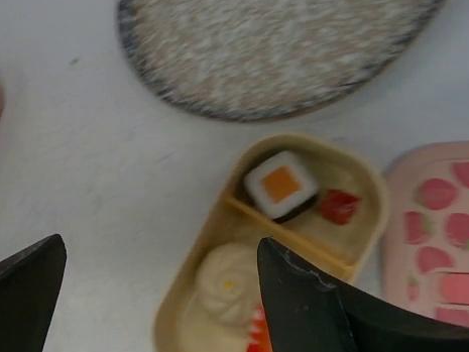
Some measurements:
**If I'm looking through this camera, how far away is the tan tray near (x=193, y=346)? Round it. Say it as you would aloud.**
thirty centimetres

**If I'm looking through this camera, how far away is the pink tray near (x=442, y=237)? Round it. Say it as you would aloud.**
twenty-five centimetres

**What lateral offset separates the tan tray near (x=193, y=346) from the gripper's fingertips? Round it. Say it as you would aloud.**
two centimetres right

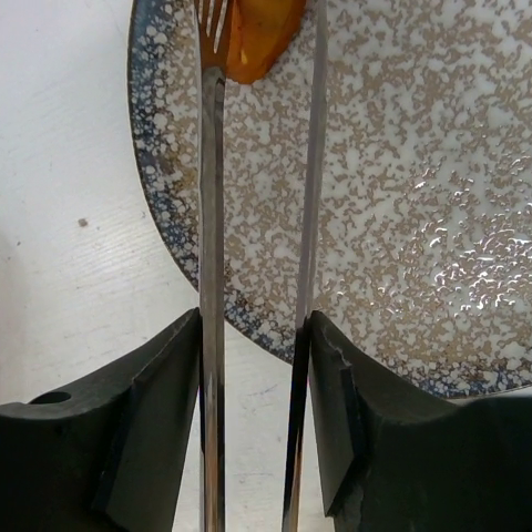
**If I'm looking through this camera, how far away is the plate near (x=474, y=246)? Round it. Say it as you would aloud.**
twenty centimetres

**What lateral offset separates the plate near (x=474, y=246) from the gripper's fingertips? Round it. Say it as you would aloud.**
ten centimetres right

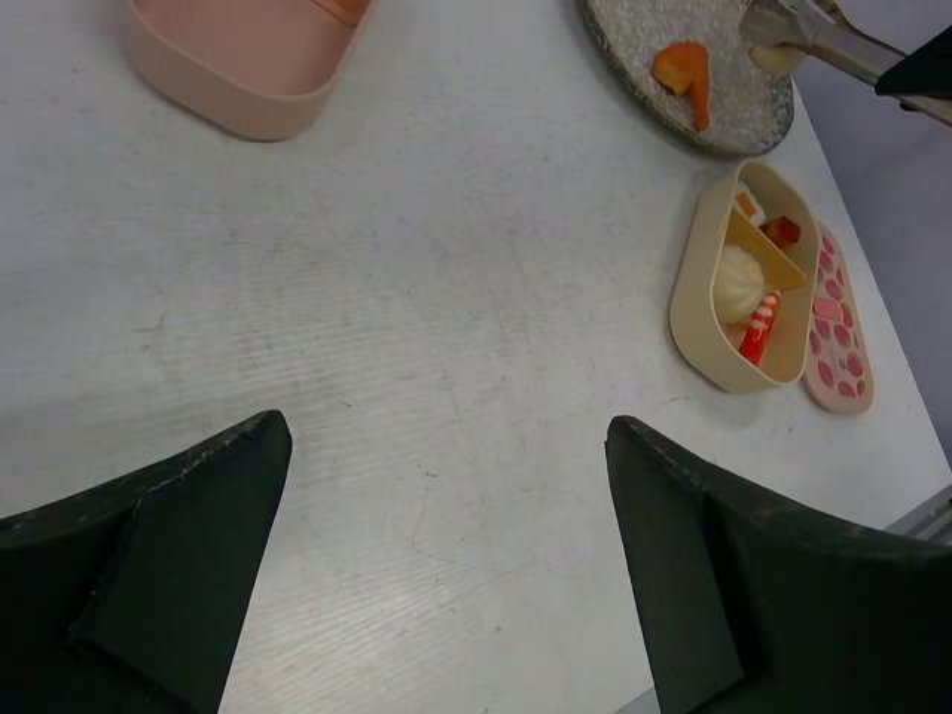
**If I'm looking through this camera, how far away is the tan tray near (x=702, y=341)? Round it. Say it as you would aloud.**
forty centimetres

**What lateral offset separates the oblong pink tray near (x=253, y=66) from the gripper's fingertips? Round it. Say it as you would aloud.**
eleven centimetres left

